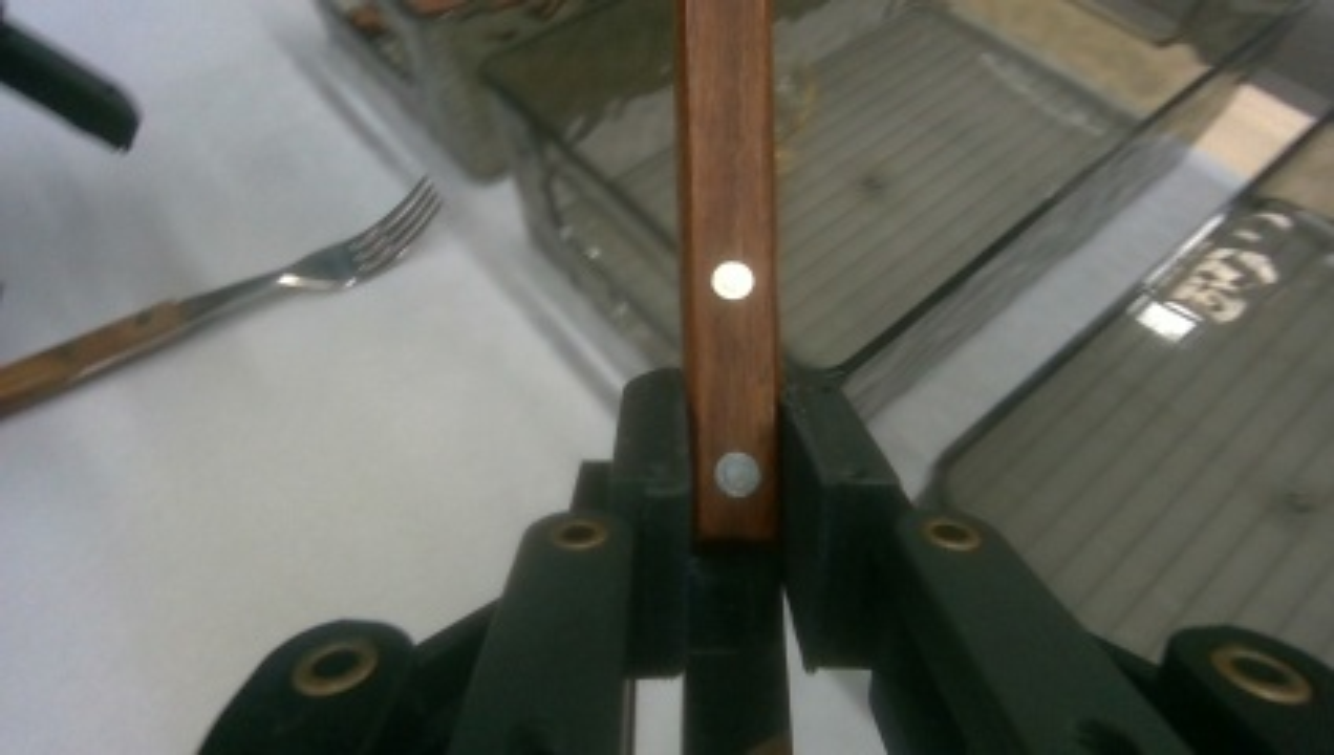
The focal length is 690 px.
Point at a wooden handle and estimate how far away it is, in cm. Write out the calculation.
Location: (744, 152)
Edge pixels: (684, 272), (775, 270)
Apparent size = sqrt((775 - 684)**2 + (272 - 270)**2) = 91 px
Actual size ~ 1.2 cm
Depth = focal length * actual size / apparent size = 690 * 1.2 / 91 = 9.1 cm
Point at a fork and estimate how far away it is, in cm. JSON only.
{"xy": [360, 259], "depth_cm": 27.0}
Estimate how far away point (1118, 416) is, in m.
0.234
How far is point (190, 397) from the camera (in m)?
0.243
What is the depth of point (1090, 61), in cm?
31.6
